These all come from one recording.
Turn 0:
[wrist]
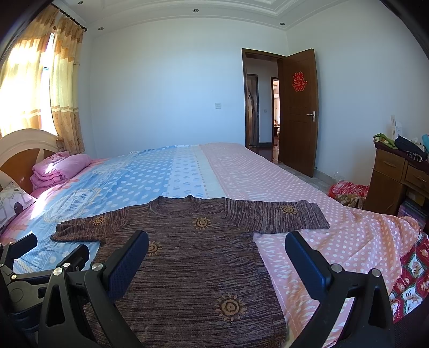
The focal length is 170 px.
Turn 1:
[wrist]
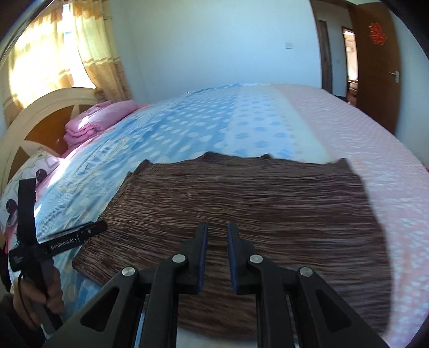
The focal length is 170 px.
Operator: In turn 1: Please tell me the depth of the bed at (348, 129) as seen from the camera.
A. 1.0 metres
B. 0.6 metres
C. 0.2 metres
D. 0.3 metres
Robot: D. 0.3 metres
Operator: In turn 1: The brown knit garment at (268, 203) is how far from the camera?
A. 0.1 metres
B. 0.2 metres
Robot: B. 0.2 metres
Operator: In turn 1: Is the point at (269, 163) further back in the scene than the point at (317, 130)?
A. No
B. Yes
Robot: A. No
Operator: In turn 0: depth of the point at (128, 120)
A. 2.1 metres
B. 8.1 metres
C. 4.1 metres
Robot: A. 2.1 metres
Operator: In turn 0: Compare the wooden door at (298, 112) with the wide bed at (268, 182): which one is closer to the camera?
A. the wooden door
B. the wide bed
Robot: B. the wide bed
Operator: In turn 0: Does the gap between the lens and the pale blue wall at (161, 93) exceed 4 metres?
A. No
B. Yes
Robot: A. No
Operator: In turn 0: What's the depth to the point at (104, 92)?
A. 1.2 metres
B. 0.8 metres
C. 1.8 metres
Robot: C. 1.8 metres
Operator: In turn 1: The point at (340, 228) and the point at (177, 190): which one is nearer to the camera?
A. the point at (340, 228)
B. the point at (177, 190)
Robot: A. the point at (340, 228)
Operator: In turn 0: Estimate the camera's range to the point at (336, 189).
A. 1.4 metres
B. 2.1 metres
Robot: A. 1.4 metres
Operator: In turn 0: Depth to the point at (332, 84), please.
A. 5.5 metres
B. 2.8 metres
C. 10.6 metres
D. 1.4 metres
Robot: D. 1.4 metres
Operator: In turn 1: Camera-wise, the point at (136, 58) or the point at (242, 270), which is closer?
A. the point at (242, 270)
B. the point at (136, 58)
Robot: A. the point at (242, 270)
